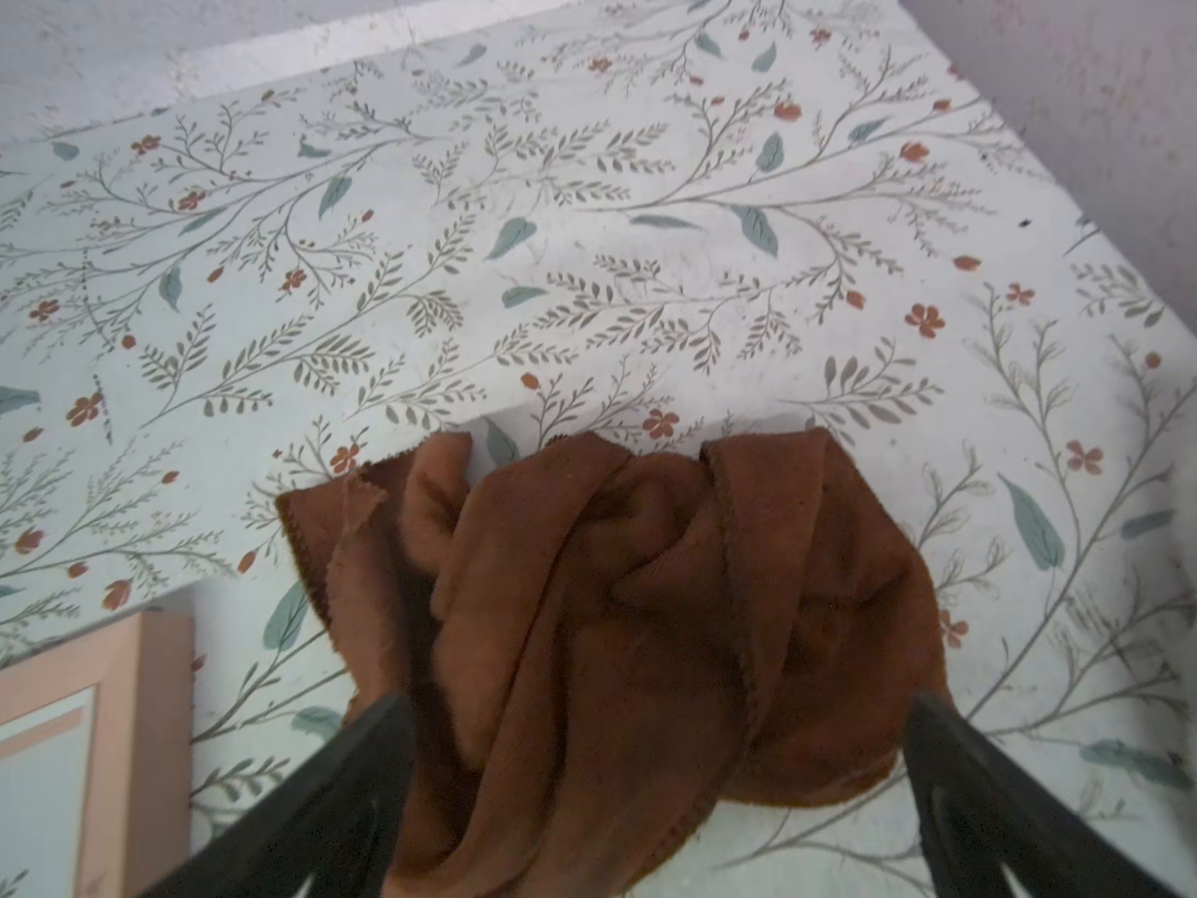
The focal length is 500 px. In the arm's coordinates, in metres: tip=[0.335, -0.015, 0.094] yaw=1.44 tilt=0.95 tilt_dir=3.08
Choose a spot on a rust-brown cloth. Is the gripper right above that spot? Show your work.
Rust-brown cloth: pixel (669, 640)
Spot straight below the gripper: (679, 724)
Gap right in the image ≈ -0.003 m
Gap up in the image ≈ 0.022 m
Image right, in the arm's axes = (cos(yaw), sin(yaw)) = (cos(1.44), sin(1.44)) = (0.130, 0.991)
Image up, in the arm's axes = (-sin(yaw), cos(yaw)) = (-0.991, 0.130)
Move = gap right * image right + gap up * image up = -0.003 * (0.130, 0.991) + 0.022 * (-0.991, 0.130) = (-0.022, 0.000) m
Goal = tip + move = (0.335, -0.015) + (-0.022, 0.000) = (0.313, -0.015) m
Distance to move = sqrt((-0.022)^2 + 0.000^2) = 0.022 m
Lined up (within 0.02 m)? 0.022 >= 0.02, so no
